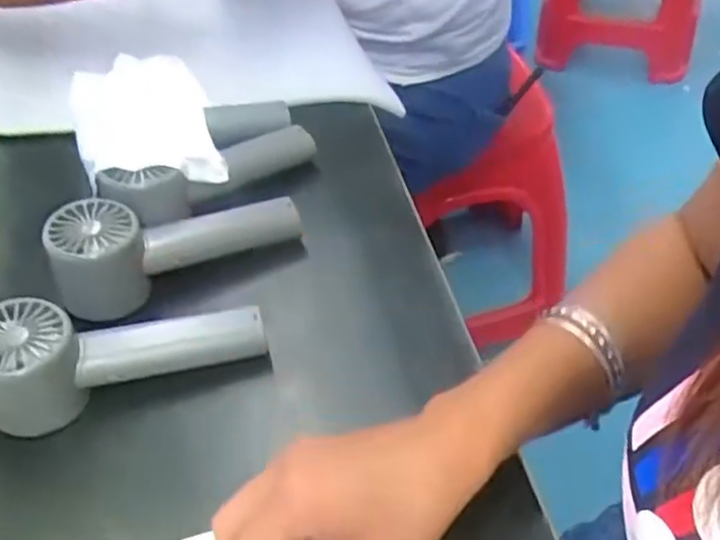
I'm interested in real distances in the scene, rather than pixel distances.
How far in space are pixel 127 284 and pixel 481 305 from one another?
116.5 centimetres

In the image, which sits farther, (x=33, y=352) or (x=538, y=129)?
(x=538, y=129)

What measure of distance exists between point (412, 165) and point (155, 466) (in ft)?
1.859

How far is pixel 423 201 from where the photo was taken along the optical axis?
0.973 m

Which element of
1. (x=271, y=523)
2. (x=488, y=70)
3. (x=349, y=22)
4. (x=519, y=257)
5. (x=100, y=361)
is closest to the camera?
(x=271, y=523)

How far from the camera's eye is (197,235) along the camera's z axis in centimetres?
47.6

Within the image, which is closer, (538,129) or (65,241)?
(65,241)

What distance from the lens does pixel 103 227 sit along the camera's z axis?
44.8 cm

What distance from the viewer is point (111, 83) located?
63.3 centimetres

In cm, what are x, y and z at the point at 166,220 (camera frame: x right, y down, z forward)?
(-13.2, -3.4, 49.4)

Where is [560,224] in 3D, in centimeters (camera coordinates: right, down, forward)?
(32.9, -7.4, 115.7)

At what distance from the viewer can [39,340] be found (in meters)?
0.392

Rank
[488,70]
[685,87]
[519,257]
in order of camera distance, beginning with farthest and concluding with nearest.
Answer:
[685,87] > [519,257] > [488,70]

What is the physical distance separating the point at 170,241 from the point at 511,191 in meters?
0.685

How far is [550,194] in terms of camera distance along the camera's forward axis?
111.2 centimetres

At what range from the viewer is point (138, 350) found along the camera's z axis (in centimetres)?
41.8

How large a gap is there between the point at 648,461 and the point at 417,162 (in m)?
0.680

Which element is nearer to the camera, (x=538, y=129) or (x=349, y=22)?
(x=349, y=22)

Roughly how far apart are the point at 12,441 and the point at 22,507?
0.044m

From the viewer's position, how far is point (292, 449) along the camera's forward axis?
0.322 m

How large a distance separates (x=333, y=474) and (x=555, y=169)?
87.8 centimetres

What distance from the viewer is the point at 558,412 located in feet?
1.167

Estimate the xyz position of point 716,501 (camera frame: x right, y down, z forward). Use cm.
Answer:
(10.8, 7.0, 21.0)
